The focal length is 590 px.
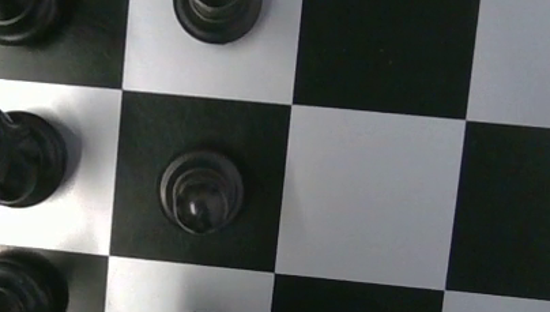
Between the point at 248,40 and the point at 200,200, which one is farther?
the point at 248,40

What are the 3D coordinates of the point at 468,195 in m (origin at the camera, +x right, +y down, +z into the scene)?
(0.035, 0.007, 0.113)

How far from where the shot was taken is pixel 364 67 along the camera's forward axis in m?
0.110

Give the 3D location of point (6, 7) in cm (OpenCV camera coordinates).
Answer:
(-4.5, -2.5, 9.3)

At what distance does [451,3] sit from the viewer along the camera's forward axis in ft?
0.363

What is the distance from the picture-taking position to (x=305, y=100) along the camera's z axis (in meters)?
0.110

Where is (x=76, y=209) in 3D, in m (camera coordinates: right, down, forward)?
(-0.038, 0.010, 0.108)

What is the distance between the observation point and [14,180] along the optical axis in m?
0.091

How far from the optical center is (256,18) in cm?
10.4

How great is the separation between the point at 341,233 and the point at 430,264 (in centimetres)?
1.8

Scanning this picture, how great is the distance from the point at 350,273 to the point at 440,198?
0.84 inches

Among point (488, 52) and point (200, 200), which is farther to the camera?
point (488, 52)

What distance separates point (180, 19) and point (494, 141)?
61 millimetres

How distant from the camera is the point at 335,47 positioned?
4.32 inches

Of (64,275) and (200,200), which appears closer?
(200,200)

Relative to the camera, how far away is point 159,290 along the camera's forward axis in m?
0.110

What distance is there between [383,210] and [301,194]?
1.5cm

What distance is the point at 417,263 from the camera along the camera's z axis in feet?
0.372

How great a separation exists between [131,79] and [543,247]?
3.23 inches

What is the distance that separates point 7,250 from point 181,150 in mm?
39

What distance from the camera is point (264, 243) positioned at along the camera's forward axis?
0.364 feet
